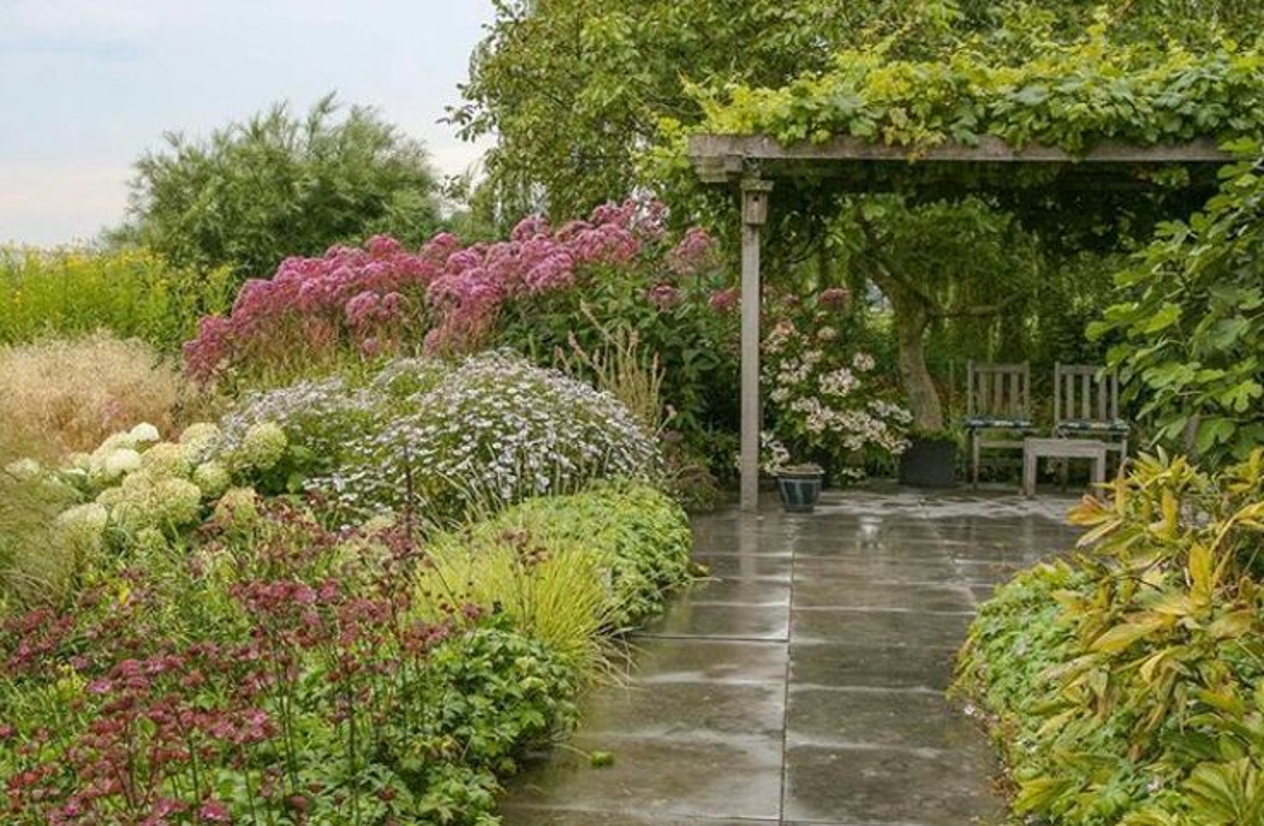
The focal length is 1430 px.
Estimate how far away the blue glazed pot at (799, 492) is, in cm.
871.1
